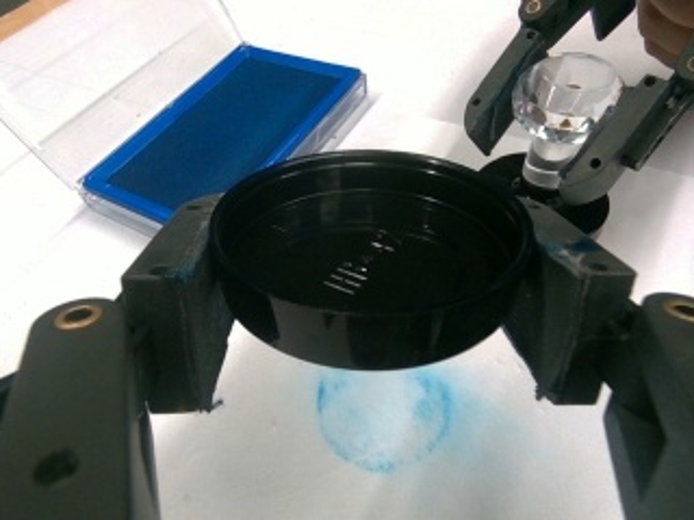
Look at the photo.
The distance from the black round lid at (369,254) to point (597,128) is 104 mm.
For the black round lid at (369,254) versus point (1,250), closer to the camera is the black round lid at (369,254).
Point (619,144) is at a depth of 139 mm.
Point (70,46) sits 235 mm from the camera.
In camera coordinates, point (597,128) has a depth of 145 mm.
As for point (319,434) and point (309,89), the farther away is point (309,89).
Looking through the camera, point (22,250) is about 220 mm away.
Going straight from point (70,46) to point (619,144) covers 253 mm.
